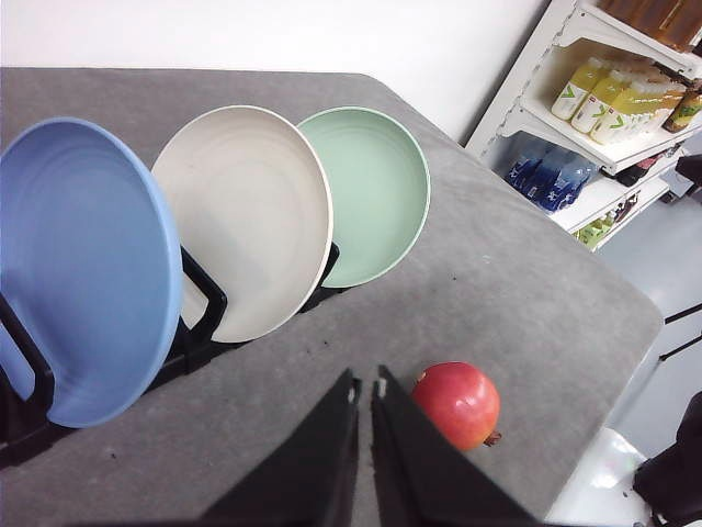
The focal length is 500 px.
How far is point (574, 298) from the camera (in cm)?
78.7
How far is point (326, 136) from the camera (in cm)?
57.3
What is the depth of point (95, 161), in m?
0.34
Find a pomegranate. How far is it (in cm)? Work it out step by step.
Pixel: (456, 395)
Endpoints: (432, 367), (496, 442)
Size in pixels = √((496 − 432)² + (442 − 367)²) = 99 px
Physical size ≈ 9.6 cm
Depth = focal length × physical size / size in pixels = 500 × 9.6 / 99 = 48.5 cm
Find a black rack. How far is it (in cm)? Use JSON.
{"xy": [27, 434], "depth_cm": 32.8}
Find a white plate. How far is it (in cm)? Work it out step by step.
Pixel: (242, 180)
Endpoints: (216, 110), (290, 315)
Size in pixels = √((290 − 216)² + (315 − 110)²) = 218 px
Physical size ≈ 19.4 cm
Depth = focal length × physical size / size in pixels = 500 × 19.4 / 218 = 44.5 cm
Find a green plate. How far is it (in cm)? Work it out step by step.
Pixel: (374, 164)
Endpoints: (357, 108), (383, 273)
Size in pixels = √((383 − 357)² + (273 − 108)²) = 167 px
Physical size ≈ 18.2 cm
Depth = focal length × physical size / size in pixels = 500 × 18.2 / 167 = 54.5 cm
